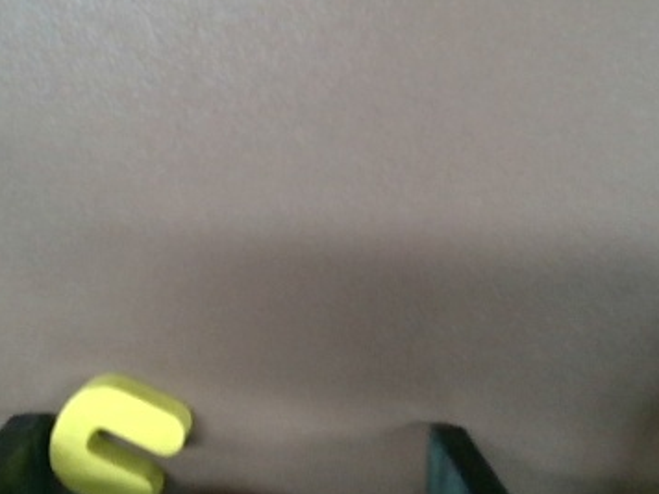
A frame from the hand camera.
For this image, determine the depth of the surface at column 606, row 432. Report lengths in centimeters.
About 15.0cm.
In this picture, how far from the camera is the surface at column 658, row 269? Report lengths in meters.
0.145m or so.
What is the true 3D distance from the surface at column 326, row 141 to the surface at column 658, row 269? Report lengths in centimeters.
The distance is about 7.0cm.
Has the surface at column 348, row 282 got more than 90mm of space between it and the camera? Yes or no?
yes
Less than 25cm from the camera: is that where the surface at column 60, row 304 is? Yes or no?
yes
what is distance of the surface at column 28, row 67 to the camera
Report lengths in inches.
About 5.4in from the camera.
